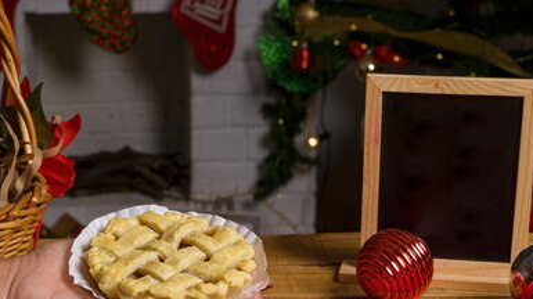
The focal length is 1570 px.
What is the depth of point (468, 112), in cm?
131.0
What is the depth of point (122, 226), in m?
1.187
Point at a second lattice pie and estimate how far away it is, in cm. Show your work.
Position in the image: (169, 263)
Endpoints: (85, 258), (254, 267)
Size in pixels = √((254 - 85)² + (267 - 258)²) = 169 px
Actual size ≈ 12.1 cm
Depth = focal length · actual size / size in pixels = 1570 · 12.1 / 169 = 112.4 cm
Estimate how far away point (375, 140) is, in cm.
133.5
